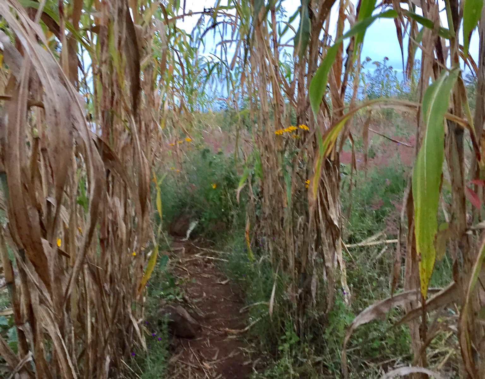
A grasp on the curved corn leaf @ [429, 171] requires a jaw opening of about six centimetres.
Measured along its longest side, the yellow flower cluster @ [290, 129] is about sixteen centimetres.
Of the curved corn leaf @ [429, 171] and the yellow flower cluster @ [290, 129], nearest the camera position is the curved corn leaf.
